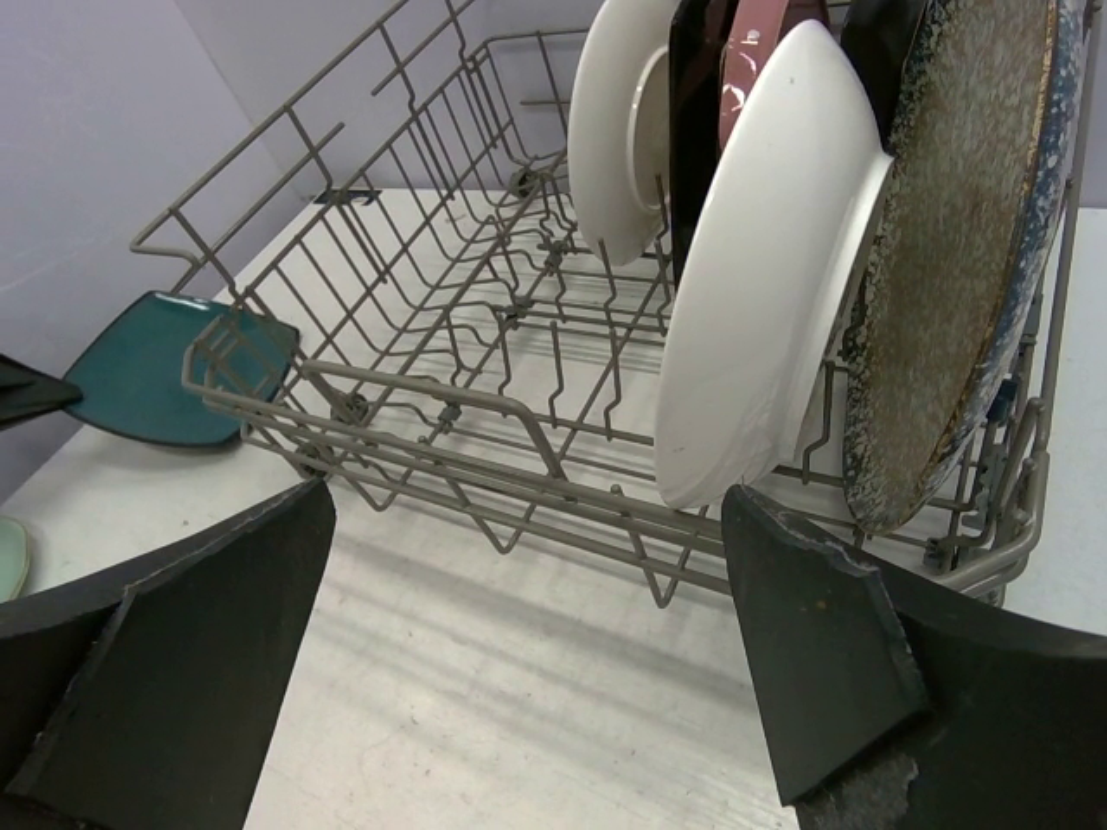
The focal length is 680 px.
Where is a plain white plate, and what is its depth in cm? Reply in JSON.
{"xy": [798, 189], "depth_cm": 18.7}
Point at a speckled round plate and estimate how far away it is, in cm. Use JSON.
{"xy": [981, 130], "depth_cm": 27.8}
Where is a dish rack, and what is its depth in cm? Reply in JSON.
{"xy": [474, 370], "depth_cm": 57.3}
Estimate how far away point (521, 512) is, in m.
0.489
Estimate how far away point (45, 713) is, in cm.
6.6
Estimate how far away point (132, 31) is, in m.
0.752
